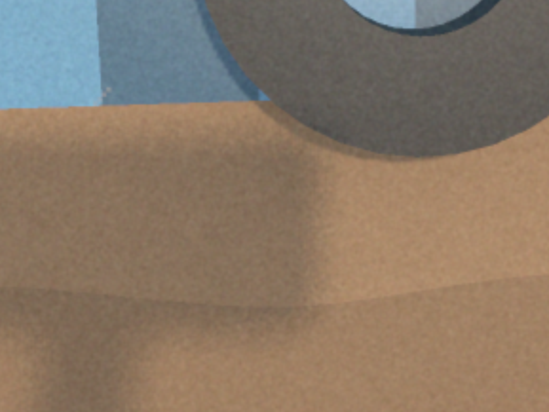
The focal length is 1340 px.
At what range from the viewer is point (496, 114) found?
0.675 feet

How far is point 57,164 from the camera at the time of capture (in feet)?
0.750

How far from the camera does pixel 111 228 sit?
23.1 cm

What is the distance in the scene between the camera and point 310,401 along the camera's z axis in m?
0.236

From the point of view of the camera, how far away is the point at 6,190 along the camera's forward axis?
0.230 metres

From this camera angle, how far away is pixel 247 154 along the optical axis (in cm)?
22.7

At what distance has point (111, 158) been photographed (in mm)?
228
